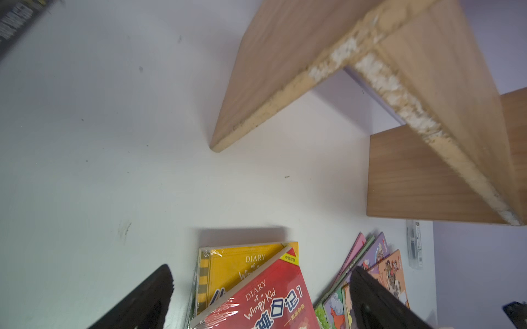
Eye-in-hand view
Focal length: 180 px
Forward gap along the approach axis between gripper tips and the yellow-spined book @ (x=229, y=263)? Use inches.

Around 3.5 inches to go.

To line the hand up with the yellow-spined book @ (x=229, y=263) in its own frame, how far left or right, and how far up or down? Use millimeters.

Go 39 millimeters to the left and 110 millimeters down.

